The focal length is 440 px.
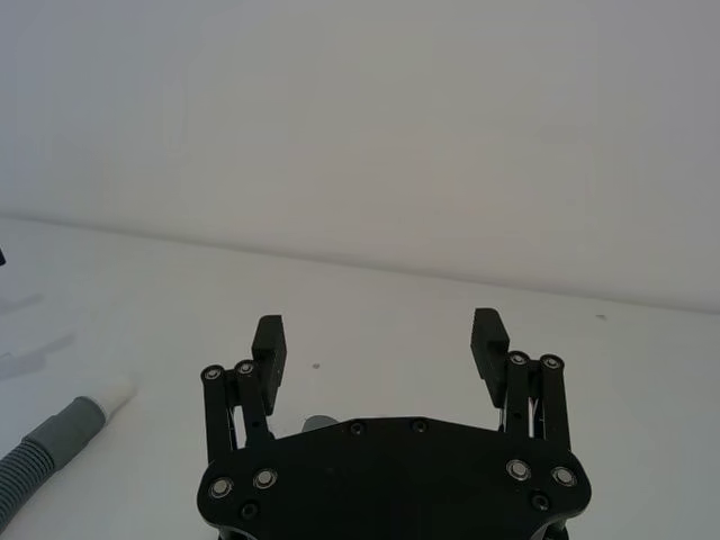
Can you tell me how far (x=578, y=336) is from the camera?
401 mm

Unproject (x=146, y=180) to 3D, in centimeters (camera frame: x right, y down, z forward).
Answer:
(-23.4, -9.7, 47.8)

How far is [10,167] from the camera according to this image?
19.44 inches

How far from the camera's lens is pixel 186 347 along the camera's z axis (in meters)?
0.373

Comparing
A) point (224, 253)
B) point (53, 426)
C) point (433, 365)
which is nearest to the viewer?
point (53, 426)

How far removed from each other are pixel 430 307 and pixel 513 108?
0.192m

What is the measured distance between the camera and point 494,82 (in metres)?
0.357

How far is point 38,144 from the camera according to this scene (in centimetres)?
47.2

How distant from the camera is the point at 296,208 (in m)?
0.462

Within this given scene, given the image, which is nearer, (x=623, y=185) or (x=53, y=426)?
(x=53, y=426)

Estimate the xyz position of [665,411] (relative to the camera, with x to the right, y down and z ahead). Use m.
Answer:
(0.234, 0.109, 0.338)

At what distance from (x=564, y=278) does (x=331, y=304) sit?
0.765ft

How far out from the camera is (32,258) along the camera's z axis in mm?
466

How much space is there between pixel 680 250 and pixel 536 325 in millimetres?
148

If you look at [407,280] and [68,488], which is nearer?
[68,488]

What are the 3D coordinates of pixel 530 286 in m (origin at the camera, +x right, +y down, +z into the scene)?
(0.173, 0.017, 0.453)

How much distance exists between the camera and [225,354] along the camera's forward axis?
367 millimetres

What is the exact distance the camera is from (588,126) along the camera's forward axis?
1.184ft

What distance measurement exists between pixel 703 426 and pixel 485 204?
0.244 metres

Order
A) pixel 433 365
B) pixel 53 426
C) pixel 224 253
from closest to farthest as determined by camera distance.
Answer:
pixel 53 426
pixel 433 365
pixel 224 253

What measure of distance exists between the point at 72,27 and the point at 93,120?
85 millimetres

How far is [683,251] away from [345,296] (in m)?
0.317
